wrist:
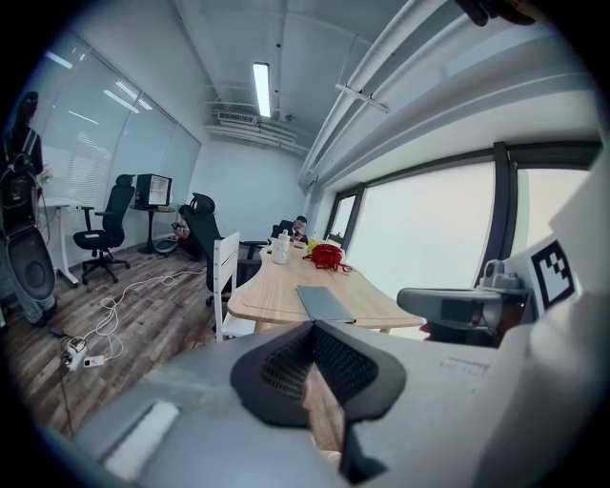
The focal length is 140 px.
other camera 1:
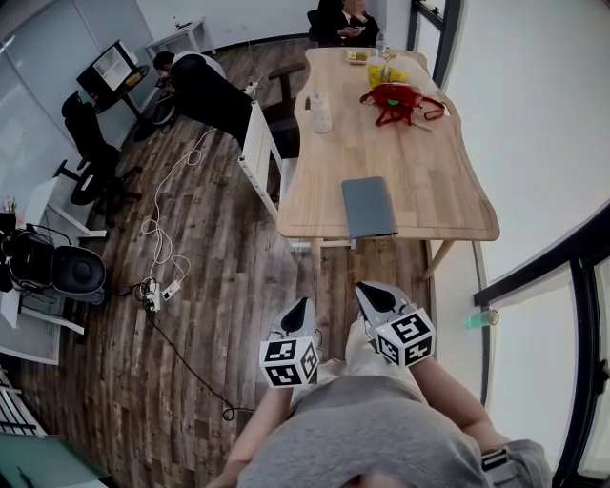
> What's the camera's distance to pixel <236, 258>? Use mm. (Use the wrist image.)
About 866 millimeters.
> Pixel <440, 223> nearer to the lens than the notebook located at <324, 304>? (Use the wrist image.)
No.
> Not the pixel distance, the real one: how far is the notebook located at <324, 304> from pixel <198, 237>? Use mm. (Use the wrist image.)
About 899 millimeters.
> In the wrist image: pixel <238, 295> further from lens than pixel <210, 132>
No.
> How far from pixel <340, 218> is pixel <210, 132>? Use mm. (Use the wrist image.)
About 3969 millimeters.
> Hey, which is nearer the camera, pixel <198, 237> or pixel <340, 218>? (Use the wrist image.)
Pixel <198, 237>.
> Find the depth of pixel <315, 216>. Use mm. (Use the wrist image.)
About 2862 millimeters.
